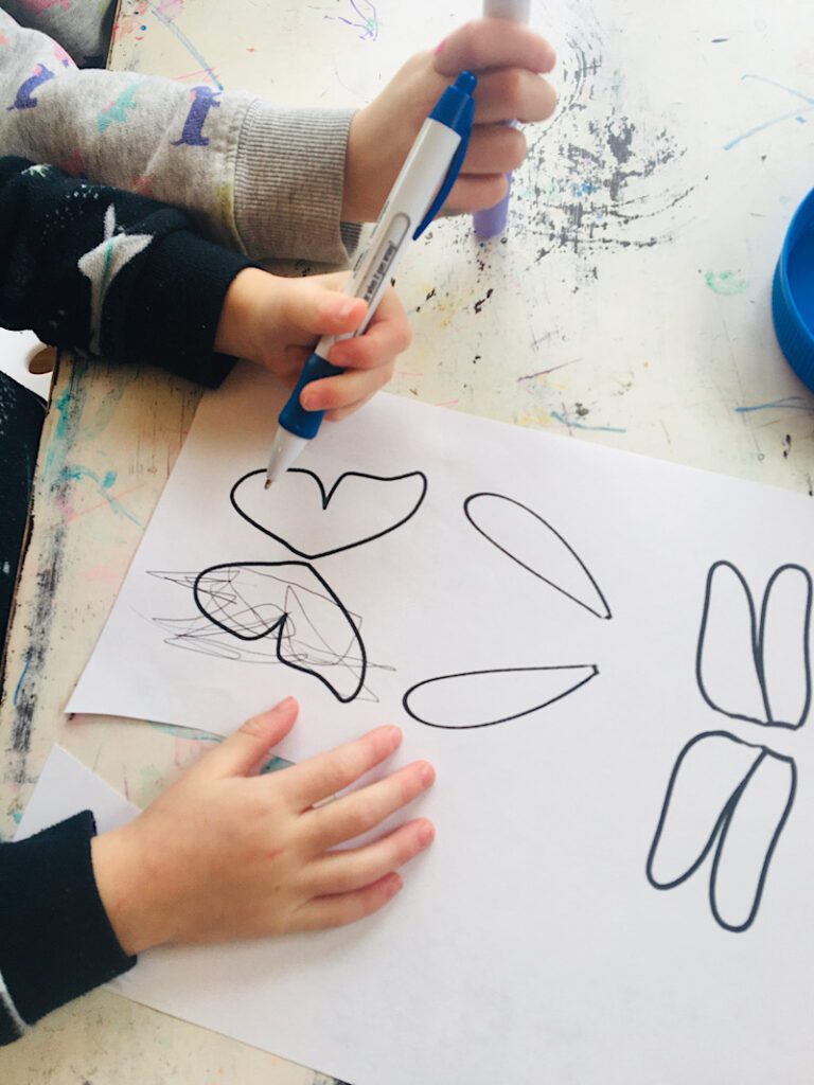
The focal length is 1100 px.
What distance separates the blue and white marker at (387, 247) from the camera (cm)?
It's about 32.5 cm away.
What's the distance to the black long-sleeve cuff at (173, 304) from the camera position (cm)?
It's about 37.4 cm away.
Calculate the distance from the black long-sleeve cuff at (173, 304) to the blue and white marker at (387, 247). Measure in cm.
roughly 8.9 cm
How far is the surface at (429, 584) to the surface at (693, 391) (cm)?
Approximately 11.3 cm.
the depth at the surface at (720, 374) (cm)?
37.7 cm, roughly.
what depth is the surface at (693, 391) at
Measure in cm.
That's 37.5 cm.
